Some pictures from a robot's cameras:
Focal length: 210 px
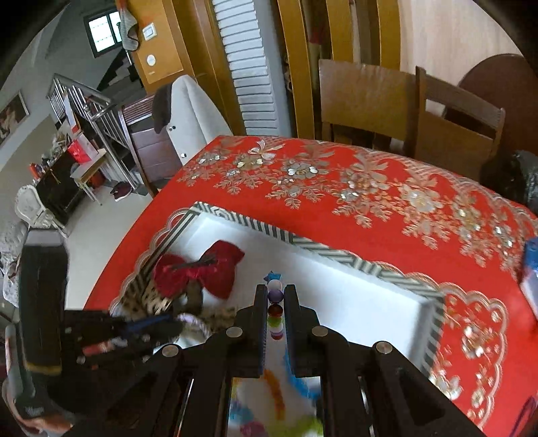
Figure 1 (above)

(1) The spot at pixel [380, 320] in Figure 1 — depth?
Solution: I'd say 18.0 centimetres.
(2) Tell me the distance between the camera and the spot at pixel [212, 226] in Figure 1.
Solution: 28.7 centimetres or so.
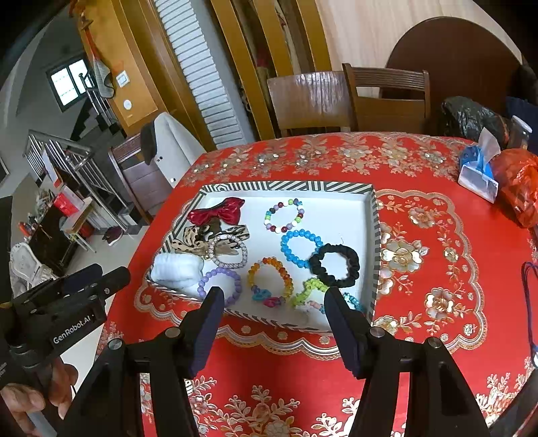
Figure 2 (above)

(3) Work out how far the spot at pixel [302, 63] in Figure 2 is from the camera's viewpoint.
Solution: Looks like 73.0 centimetres.
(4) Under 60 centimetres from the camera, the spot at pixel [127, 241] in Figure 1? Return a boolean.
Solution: True
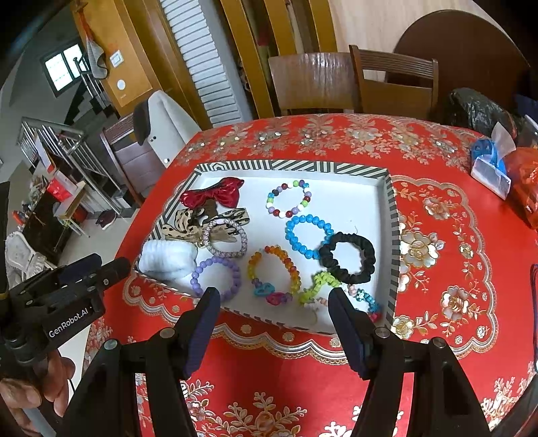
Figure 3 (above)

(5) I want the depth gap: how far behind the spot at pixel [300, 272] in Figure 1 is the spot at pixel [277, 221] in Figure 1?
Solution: by 5.2 centimetres
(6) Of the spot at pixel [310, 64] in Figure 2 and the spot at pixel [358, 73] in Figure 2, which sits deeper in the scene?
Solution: The spot at pixel [310, 64] in Figure 2 is further away.
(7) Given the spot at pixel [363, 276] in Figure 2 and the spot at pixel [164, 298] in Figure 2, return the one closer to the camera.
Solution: The spot at pixel [363, 276] in Figure 2 is closer to the camera.
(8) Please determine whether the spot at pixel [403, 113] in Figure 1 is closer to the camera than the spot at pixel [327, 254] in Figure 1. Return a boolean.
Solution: False
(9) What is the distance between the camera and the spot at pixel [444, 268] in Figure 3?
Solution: 19.1 centimetres, roughly.
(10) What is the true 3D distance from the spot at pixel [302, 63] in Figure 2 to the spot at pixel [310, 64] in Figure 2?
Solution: Approximately 7.2 centimetres.
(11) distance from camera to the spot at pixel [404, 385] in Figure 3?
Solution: Roughly 13.8 centimetres.
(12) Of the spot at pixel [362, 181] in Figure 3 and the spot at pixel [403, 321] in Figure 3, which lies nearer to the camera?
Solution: The spot at pixel [403, 321] in Figure 3, it seems.
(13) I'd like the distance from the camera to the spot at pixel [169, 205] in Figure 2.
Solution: Roughly 47.4 centimetres.
